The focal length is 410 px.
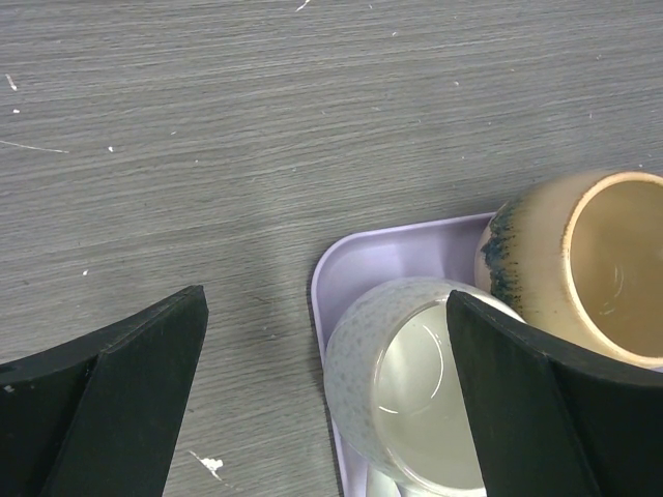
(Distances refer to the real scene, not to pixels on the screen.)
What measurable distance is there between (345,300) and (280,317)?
0.130ft

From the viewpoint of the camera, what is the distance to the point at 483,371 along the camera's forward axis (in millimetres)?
113

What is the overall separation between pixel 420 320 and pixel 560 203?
0.322ft

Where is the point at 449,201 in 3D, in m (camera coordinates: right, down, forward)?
(0.076, -0.032, 0.262)

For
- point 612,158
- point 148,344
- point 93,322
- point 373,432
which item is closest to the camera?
point 148,344

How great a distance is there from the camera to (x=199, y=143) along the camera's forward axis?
0.243m

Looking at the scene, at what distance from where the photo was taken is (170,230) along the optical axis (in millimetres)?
233

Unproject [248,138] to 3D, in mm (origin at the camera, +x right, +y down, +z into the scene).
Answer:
(-51, -69, 248)

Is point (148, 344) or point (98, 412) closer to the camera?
point (98, 412)

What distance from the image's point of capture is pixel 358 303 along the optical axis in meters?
0.196

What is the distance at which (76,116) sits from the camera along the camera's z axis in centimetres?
23.4

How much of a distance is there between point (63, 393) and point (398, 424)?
19.0 cm

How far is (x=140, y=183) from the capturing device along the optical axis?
0.234 meters

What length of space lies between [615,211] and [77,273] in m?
0.289

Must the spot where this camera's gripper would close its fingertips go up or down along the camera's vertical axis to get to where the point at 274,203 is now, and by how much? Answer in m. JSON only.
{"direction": "up", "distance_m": 0.045}

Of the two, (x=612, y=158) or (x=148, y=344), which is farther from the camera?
(x=612, y=158)

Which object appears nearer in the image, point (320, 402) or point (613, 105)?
point (320, 402)

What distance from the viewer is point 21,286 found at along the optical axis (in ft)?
0.714

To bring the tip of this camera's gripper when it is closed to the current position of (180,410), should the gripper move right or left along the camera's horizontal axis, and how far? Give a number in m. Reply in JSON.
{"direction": "left", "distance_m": 0.044}

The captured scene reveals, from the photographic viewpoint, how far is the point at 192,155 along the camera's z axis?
0.791 ft

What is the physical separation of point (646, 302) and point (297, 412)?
19.3 centimetres

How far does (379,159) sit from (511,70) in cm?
12.0

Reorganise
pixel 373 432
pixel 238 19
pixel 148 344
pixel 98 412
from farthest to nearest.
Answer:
pixel 238 19 → pixel 373 432 → pixel 148 344 → pixel 98 412

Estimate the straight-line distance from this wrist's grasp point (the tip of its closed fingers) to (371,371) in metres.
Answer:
0.034

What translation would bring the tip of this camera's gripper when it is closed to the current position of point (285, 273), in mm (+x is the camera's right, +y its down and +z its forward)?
(-25, -3, 91)

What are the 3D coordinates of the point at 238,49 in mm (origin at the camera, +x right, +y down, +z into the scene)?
(-59, -127, 254)

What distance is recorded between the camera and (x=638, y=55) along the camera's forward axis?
0.302 m
